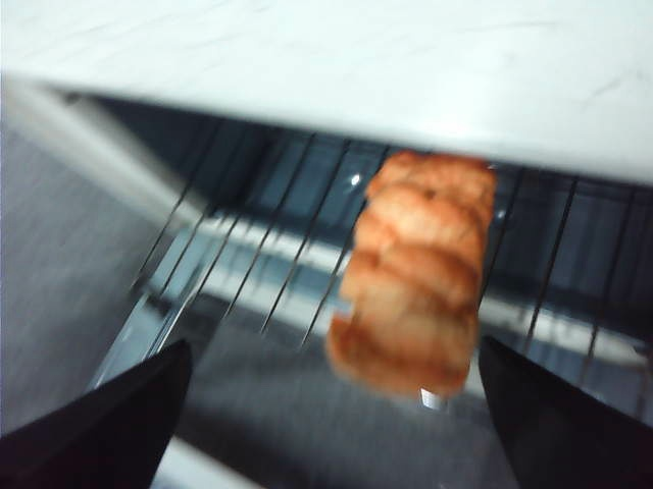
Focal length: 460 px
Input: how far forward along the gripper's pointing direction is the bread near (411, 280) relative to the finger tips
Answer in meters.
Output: 0.045 metres
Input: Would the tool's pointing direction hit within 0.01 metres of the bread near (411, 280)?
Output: No
